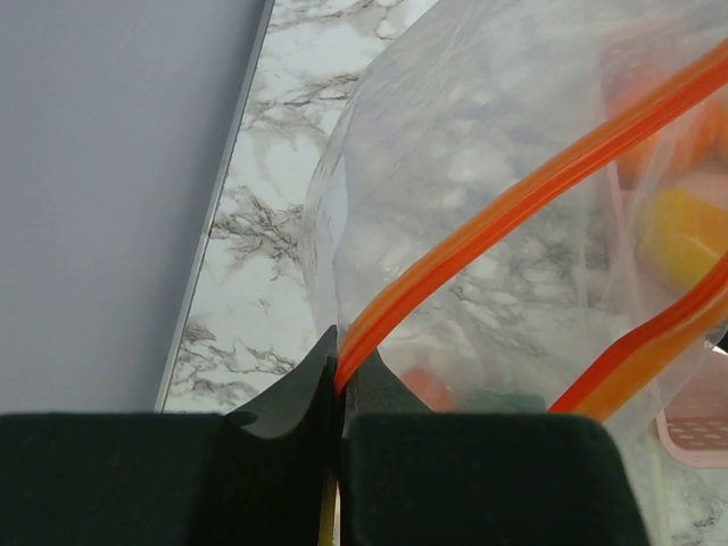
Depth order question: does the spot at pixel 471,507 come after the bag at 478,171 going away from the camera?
No

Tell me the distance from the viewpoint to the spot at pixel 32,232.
~34.9 cm

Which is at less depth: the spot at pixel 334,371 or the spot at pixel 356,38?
The spot at pixel 334,371

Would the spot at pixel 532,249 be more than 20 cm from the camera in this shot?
Yes

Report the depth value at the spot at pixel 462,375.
~38.7 cm

